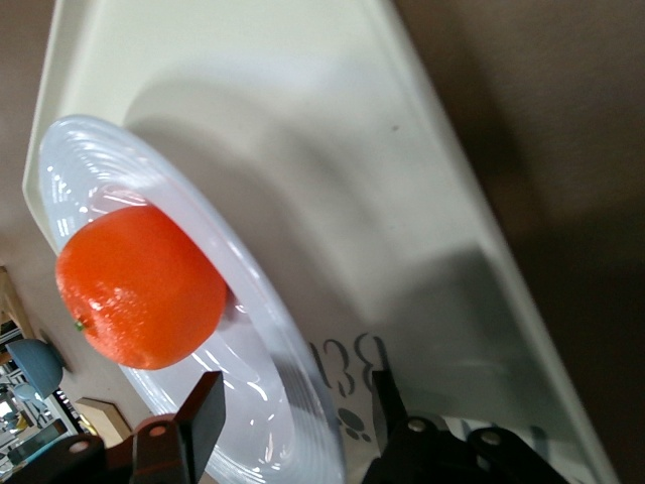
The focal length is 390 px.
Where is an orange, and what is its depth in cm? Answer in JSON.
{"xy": [144, 294], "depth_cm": 15.1}
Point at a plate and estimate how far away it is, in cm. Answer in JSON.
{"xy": [278, 438], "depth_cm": 19.1}
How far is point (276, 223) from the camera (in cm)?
15.5
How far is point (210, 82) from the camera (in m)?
0.144
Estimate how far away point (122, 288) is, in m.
0.150
